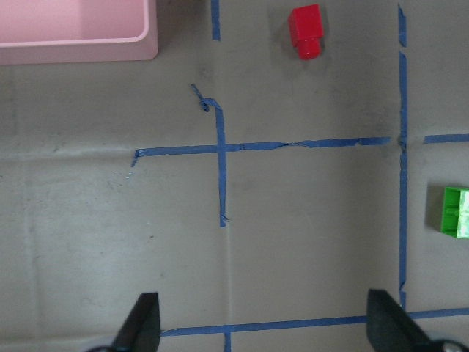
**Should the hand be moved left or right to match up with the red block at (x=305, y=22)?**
Right

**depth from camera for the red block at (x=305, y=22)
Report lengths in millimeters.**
Around 397 mm

